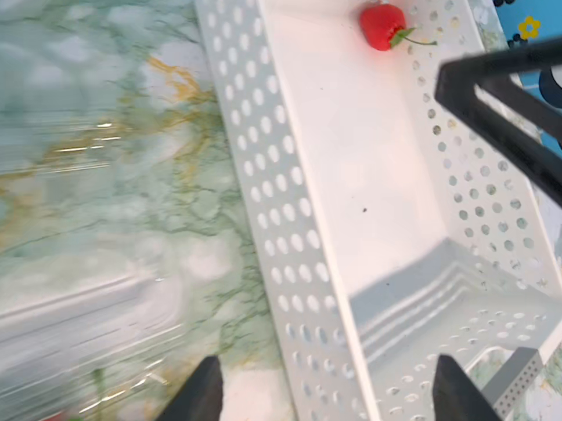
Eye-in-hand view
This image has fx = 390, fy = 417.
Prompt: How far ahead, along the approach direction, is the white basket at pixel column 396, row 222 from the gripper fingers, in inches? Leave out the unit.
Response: 8.1

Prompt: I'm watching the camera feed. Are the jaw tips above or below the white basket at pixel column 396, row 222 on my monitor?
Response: below

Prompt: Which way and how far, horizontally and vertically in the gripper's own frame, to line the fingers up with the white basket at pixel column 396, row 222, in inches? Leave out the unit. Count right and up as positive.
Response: (+2.5, -4.1)

